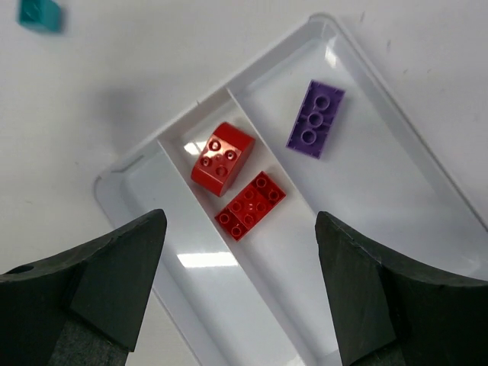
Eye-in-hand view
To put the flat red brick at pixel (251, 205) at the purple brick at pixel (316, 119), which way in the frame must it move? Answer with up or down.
up
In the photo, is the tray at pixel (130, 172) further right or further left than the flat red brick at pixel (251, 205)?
left
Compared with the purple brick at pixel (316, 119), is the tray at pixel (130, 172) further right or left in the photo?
left
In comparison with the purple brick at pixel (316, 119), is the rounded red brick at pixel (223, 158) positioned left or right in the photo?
left
